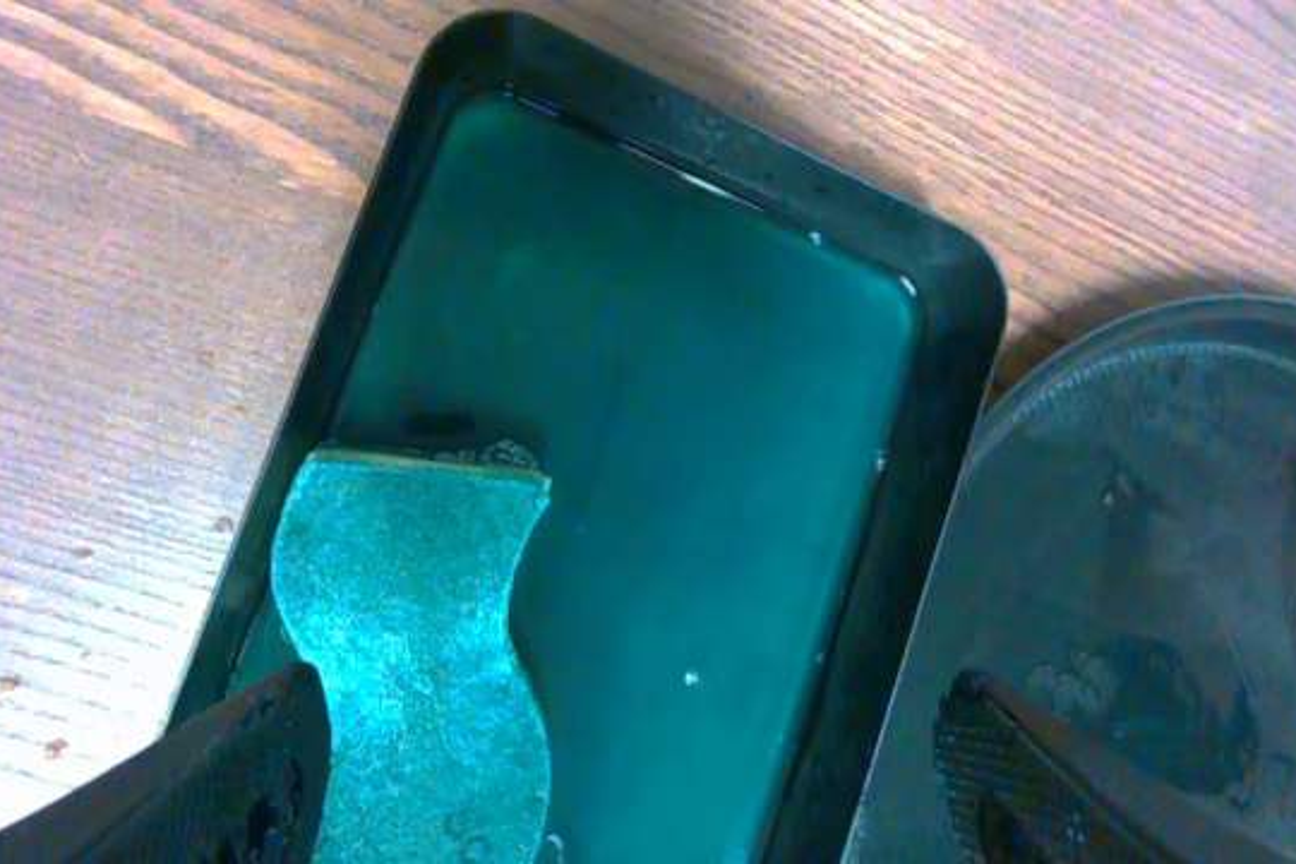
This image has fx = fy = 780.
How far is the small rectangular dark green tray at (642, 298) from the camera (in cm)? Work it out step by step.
Actual span ≈ 19.3 cm
Opposite edges: (309, 355), (927, 565)
Apparent span = √((927 - 309)² + (565 - 355)²) = 653 px
Distance = focal length × actual span / apparent span = 780 × 19.3 / 653 = 23.1 cm
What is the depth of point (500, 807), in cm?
21.2
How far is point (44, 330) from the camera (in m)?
0.212
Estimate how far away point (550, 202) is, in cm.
24.6
